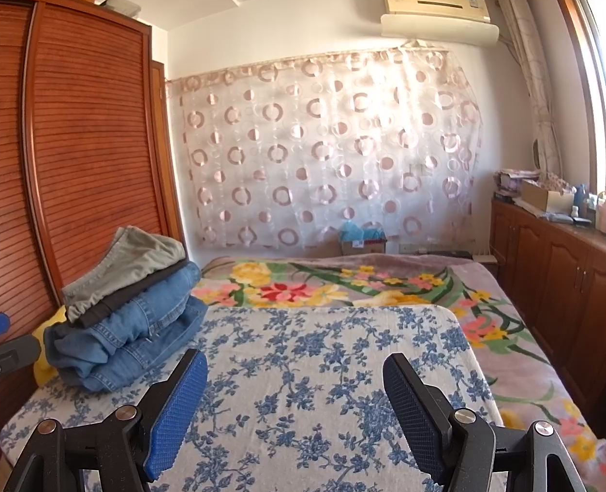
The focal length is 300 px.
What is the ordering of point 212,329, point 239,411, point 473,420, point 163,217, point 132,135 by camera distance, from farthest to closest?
point 163,217 > point 132,135 > point 212,329 > point 239,411 > point 473,420

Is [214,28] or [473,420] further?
[214,28]

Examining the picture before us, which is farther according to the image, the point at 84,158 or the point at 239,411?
the point at 84,158

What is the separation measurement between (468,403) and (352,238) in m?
1.814

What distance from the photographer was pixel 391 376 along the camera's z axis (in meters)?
0.101

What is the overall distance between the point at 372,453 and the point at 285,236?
206.4cm

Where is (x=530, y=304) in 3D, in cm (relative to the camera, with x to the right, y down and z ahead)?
(135.6, 30.7, 137.1)

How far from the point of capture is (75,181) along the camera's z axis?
826mm

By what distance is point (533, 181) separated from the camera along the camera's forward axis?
143.2 cm

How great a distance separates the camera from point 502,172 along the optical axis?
5.740 feet

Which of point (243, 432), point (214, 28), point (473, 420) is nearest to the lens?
point (473, 420)

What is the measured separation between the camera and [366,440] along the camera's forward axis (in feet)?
0.840

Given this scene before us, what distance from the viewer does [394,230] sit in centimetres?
210.9

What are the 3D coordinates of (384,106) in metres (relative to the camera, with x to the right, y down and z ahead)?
(0.565, -0.987, 1.875)

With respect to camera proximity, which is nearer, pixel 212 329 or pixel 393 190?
pixel 212 329

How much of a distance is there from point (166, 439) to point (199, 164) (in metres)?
2.405

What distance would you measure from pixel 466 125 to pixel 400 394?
2.243 metres

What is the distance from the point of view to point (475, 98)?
67.68 inches

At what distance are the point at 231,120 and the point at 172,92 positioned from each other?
0.638 meters

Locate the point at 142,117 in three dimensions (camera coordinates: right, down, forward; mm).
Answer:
(-750, -633, 1185)

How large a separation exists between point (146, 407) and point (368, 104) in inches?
85.09

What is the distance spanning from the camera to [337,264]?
1449 mm

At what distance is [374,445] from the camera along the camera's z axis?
24.8 centimetres
